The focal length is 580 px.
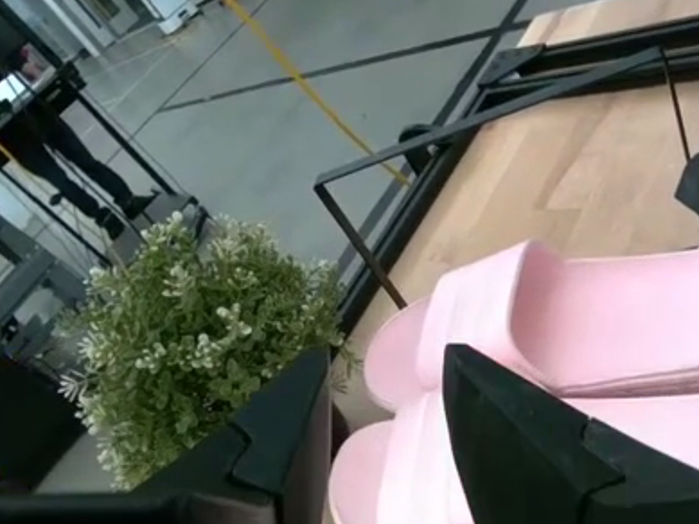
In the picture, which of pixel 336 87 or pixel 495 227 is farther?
pixel 336 87

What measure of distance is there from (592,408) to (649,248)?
18.2 centimetres

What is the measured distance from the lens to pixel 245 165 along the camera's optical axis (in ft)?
9.953

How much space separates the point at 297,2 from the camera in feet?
14.968

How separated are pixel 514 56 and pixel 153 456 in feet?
1.943

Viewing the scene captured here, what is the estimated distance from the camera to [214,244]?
36.4cm

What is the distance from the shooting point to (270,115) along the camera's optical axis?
10.900ft

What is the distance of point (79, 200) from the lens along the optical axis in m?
2.892

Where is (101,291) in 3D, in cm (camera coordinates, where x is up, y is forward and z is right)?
(-1.8, 35.2, -15.3)

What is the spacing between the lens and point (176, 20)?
5.663 meters

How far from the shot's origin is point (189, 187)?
3.235 metres

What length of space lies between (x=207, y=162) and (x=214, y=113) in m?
0.711

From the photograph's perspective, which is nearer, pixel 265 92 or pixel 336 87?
pixel 336 87

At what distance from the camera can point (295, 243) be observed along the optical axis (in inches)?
89.18

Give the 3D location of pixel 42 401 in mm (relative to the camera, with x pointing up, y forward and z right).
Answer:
(-545, 2220, -1206)

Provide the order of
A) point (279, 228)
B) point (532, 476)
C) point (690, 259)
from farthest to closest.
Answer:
point (279, 228)
point (690, 259)
point (532, 476)

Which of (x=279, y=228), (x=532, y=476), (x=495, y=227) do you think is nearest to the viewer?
(x=532, y=476)

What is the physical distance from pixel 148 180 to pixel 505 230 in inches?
123.80

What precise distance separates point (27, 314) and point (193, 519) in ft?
9.933

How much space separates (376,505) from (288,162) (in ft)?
8.431

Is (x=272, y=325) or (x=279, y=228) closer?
(x=272, y=325)

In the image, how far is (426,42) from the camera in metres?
2.828

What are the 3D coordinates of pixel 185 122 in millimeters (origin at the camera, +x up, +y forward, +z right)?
(989, 4083, -1166)
